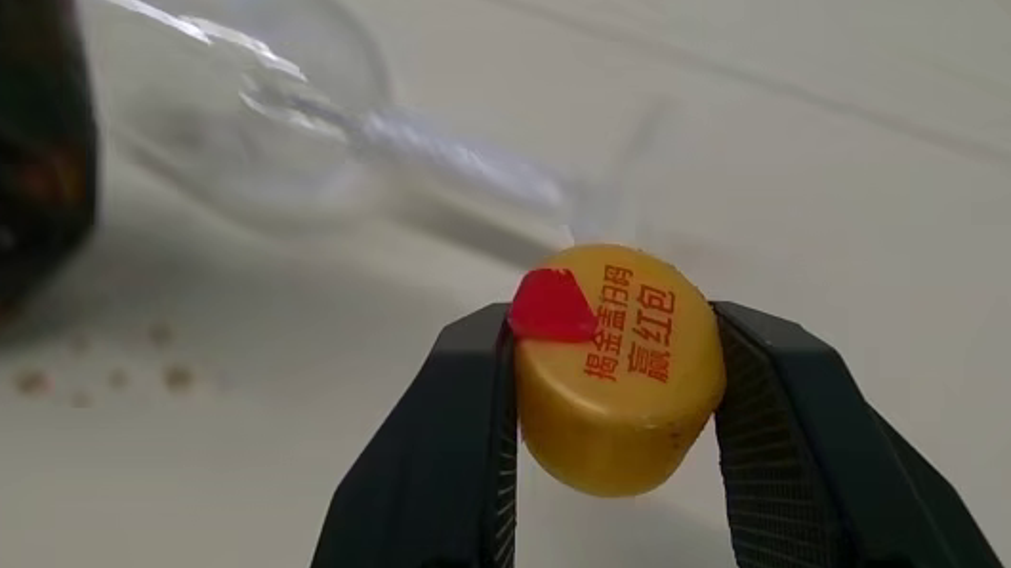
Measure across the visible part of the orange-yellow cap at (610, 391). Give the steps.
True span ≈ 3.1 cm
Opposite edges: (576, 489), (658, 259)
Apparent span = √((658 - 576)² + (489 - 259)²) = 244 px
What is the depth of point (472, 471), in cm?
6.6
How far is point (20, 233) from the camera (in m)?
0.18
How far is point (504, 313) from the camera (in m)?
0.09
